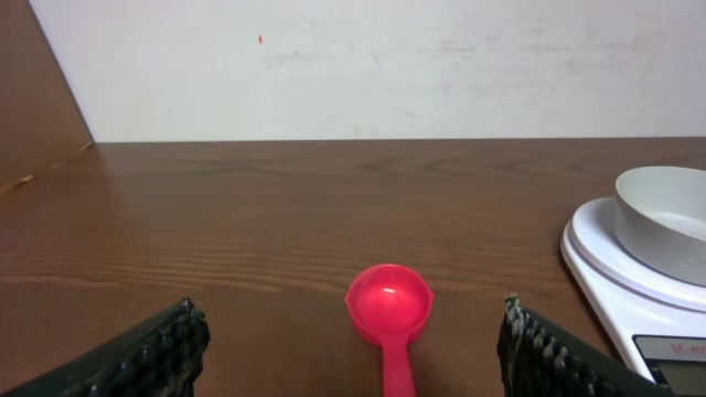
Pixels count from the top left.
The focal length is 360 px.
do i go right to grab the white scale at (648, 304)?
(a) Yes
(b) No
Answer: a
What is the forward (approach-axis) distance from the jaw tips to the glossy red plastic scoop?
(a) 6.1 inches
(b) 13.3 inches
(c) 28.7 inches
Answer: a
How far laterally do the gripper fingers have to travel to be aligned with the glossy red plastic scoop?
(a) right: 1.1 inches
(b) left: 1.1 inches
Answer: a
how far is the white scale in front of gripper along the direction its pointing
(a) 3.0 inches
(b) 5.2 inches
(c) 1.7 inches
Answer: b
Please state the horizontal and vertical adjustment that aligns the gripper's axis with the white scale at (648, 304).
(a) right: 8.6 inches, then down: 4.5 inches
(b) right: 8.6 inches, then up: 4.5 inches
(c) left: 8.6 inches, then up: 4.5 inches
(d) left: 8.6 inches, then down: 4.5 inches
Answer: a
